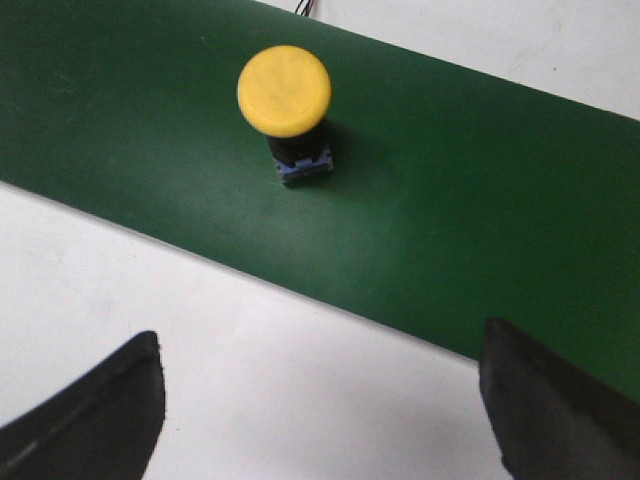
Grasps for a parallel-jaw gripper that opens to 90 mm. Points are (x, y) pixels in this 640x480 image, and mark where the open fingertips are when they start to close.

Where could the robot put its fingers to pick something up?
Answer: [[226, 134], [356, 102]]

